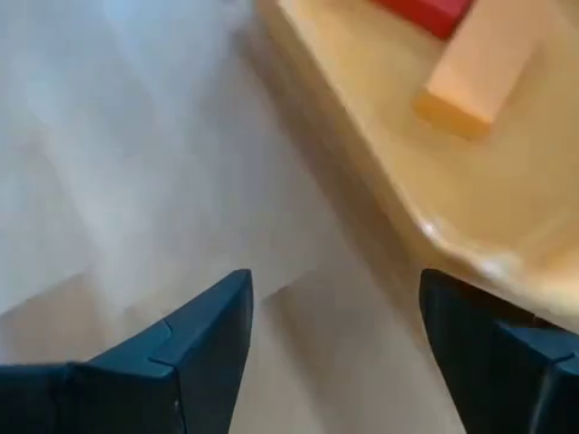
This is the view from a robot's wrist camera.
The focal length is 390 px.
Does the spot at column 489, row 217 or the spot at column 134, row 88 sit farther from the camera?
spot at column 134, row 88

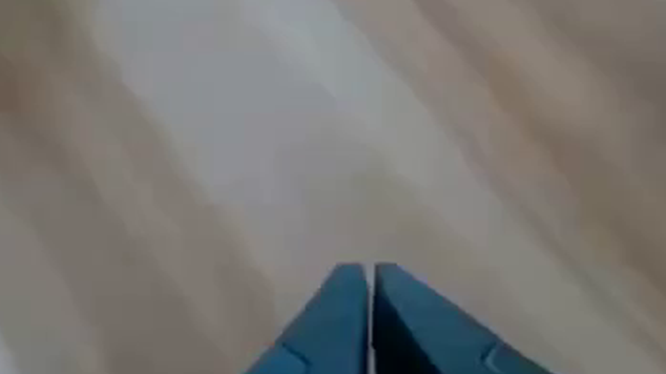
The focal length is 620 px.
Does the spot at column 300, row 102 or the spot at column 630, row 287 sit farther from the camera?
spot at column 300, row 102

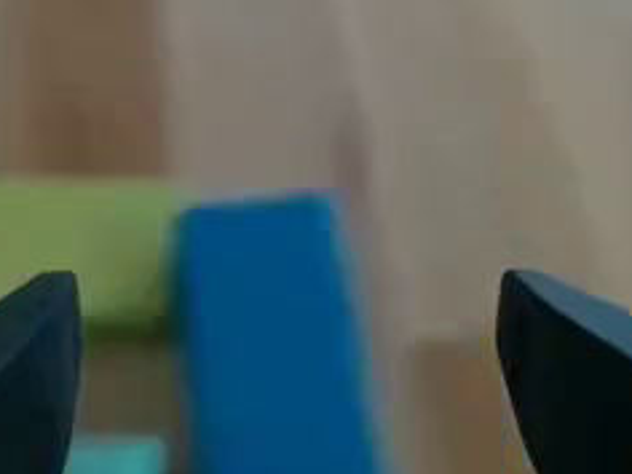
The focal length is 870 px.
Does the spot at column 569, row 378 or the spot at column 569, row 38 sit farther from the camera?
spot at column 569, row 38

